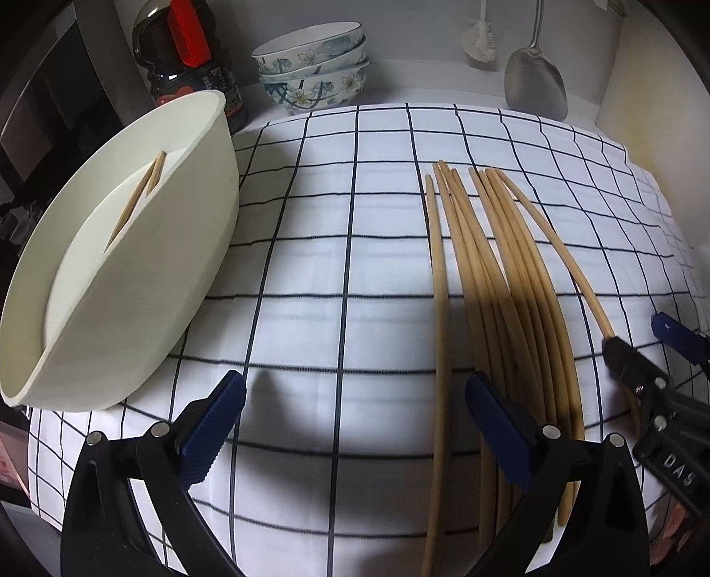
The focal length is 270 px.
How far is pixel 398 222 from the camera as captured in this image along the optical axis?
15.9 cm

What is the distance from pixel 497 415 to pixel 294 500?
0.09 meters

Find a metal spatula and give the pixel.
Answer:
(534, 75)

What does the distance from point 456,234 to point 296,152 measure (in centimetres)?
14.7

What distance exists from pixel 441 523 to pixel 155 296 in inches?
6.17

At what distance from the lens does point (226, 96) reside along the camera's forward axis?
21.6 cm

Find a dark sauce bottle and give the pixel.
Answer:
(186, 57)

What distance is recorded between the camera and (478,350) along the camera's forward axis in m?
0.12

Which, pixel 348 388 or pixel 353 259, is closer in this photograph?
pixel 348 388

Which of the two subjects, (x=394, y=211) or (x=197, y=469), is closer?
(x=197, y=469)

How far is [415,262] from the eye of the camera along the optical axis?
145 mm

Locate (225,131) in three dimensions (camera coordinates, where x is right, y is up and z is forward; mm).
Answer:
(-75, 96, 124)

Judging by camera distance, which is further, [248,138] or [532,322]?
[248,138]

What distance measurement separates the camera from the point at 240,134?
226 mm

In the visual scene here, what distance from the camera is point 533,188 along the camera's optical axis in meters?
0.17

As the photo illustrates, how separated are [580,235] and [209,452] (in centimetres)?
24.4

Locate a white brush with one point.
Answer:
(479, 40)

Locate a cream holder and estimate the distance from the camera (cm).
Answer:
(128, 262), 7.3 cm

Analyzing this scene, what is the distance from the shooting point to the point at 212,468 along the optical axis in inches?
3.91

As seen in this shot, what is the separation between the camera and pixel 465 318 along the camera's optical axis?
0.417ft

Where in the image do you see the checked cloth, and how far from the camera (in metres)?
(337, 248), 0.153 metres

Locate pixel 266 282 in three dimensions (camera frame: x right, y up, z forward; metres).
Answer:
(-0.049, 0.008, 0.146)
